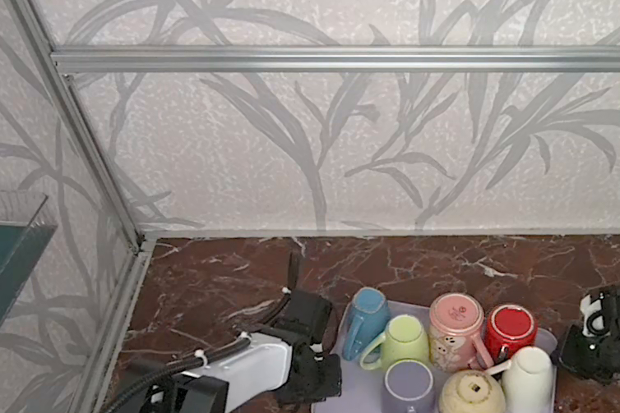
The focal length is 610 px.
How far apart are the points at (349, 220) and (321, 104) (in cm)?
27.1
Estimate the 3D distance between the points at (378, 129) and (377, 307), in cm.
33.7
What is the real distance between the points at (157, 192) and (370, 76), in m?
0.495
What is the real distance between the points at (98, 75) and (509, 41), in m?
0.681
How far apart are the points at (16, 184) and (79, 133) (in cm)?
17.2
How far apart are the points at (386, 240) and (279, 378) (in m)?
0.586
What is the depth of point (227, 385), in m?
0.544
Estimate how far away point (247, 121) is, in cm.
107.8
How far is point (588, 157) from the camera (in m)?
1.154
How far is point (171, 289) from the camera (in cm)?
115.7
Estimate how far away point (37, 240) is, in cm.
75.4
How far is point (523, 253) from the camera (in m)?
1.222
